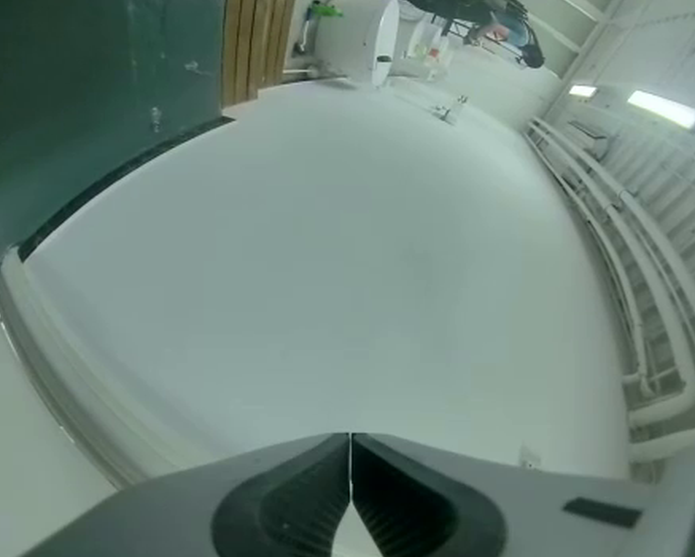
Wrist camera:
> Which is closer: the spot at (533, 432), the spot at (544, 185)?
spot at (533, 432)
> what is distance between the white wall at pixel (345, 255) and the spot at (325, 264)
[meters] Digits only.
0.069
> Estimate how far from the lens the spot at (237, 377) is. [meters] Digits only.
0.388
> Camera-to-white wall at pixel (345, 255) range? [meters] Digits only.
0.635
